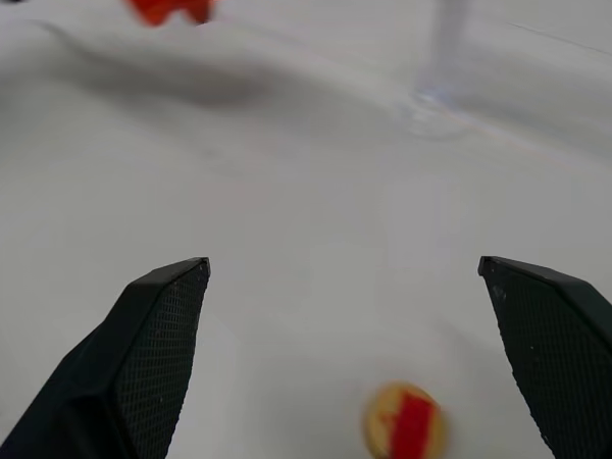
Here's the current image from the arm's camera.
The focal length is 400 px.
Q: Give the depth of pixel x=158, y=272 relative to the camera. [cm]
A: 8.3 cm
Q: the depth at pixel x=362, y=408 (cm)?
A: 15.3 cm
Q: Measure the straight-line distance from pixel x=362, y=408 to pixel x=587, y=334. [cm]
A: 10.5 cm
